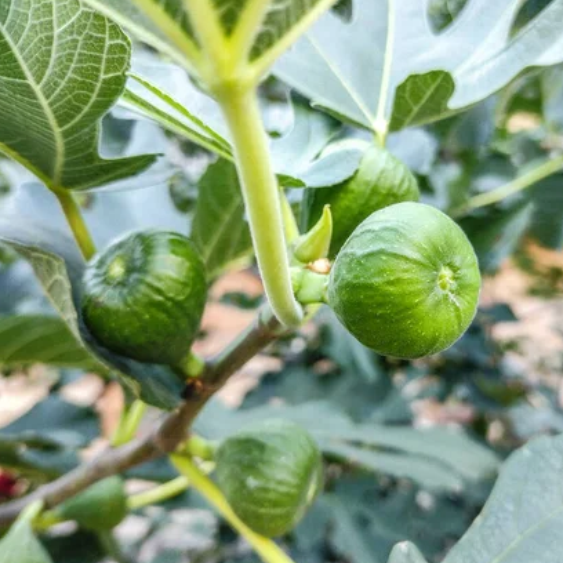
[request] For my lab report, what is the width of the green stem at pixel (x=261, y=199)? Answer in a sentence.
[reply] The estimated width of the green stem at pixel (x=261, y=199) is 7 millimeters.
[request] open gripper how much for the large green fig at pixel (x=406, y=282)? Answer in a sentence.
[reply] The real-world width of the large green fig at pixel (x=406, y=282) is close to 36 millimeters.
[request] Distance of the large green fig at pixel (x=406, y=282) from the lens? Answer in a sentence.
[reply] The camera is separated from the large green fig at pixel (x=406, y=282) by 219 millimeters.
